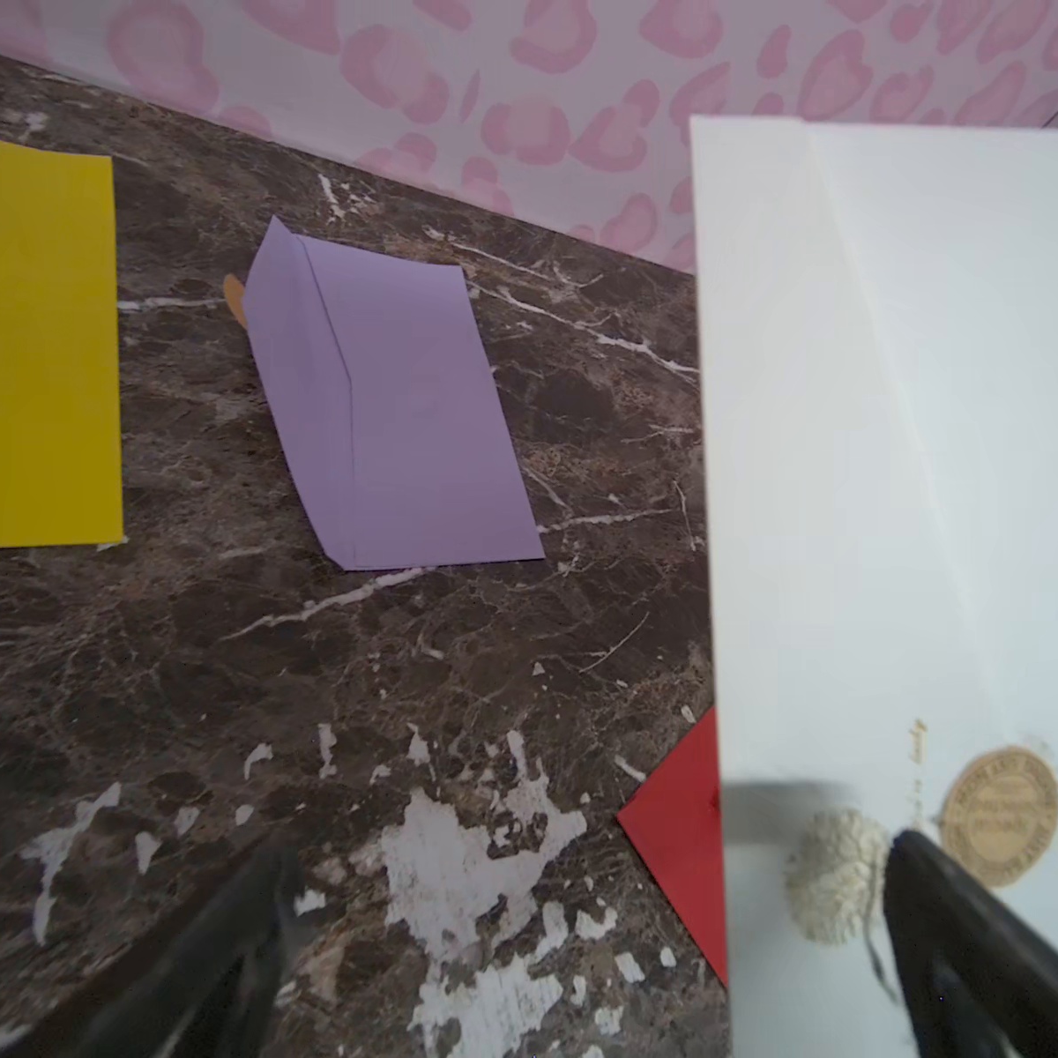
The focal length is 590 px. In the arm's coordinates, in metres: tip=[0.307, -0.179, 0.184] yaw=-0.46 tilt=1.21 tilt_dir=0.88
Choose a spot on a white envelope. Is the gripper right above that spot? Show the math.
White envelope: at (979, 413)
Spot straight below the gripper: (337, 957)
Offset right in the image ≈ 0.035 m
Offset up in the image ≈ 0.055 m
Image right, in the arm's axes = (cos(yaw), sin(yaw)) = (cos(-0.46), sin(-0.46)) = (0.896, -0.444)
Image up, in the arm's axes = (-sin(yaw), cos(yaw)) = (0.444, 0.896)
Move = offset right × image right + offset up × image up = 0.035 × (0.896, -0.444) + 0.055 × (0.444, 0.896) = (0.056, 0.034) m
Target = tip + move = (0.307, -0.179) + (0.056, 0.034) = (0.363, -0.145) m
Distance to move = √(0.056² + 0.034²) = 0.066 m
Lined up (within 0.02 m)? 0.066 ≥ 0.02, so no
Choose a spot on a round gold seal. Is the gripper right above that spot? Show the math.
Round gold seal: at (999, 818)
Spot straight below the gripper: (337, 957)
Offset right in the image ≈ 0.066 m
Offset up in the image ≈ 0.008 m
Image right, in the arm's axes = (cos(yaw), sin(yaw)) = (cos(-0.46), sin(-0.46)) = (0.896, -0.444)
Image up, in the arm's axes = (-sin(yaw), cos(yaw)) = (0.444, 0.896)
Move = offset right × image right + offset up × image up = 0.066 × (0.896, -0.444) + 0.008 × (0.444, 0.896) = (0.063, -0.022) m
Target = tip + move = (0.307, -0.179) + (0.063, -0.022) = (0.370, -0.201) m
Distance to move = √(0.063² + (-0.022)²) = 0.067 m
Lined up (within 0.02 m)? 0.067 ≥ 0.02, so no
